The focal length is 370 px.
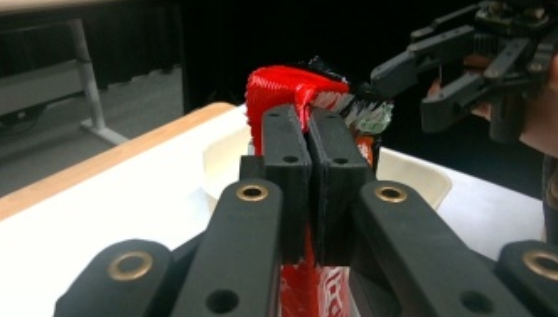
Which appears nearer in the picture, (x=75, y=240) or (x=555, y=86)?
(x=555, y=86)

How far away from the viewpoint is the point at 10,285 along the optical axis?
0.339 metres

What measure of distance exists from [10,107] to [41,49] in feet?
1.677

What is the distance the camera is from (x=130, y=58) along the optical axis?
2.419m

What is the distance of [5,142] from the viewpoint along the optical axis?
178.7 centimetres

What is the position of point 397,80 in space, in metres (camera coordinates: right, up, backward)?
(0.085, 0.057, -0.264)

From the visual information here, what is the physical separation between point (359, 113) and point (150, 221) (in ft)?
1.126

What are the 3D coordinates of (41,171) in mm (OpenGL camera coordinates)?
(-1060, -56, -1609)

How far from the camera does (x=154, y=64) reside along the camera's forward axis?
2582mm

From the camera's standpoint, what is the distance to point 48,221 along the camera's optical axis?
41.2cm

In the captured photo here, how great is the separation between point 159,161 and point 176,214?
12.7 centimetres

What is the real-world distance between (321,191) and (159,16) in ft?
8.907

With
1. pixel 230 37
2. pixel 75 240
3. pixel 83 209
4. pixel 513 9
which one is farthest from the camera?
pixel 230 37

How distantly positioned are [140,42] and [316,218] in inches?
104.51

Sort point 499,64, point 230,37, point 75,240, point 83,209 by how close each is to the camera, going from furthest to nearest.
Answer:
1. point 230,37
2. point 83,209
3. point 75,240
4. point 499,64

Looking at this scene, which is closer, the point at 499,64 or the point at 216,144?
the point at 499,64

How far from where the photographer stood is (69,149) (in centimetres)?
176.8

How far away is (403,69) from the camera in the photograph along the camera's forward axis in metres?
0.263

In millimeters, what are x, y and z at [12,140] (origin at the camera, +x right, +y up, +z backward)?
(-1341, 89, -1810)

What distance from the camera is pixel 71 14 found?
3.647 ft

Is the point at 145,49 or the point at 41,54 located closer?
the point at 41,54

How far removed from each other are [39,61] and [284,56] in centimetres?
136.4

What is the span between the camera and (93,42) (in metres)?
2.178
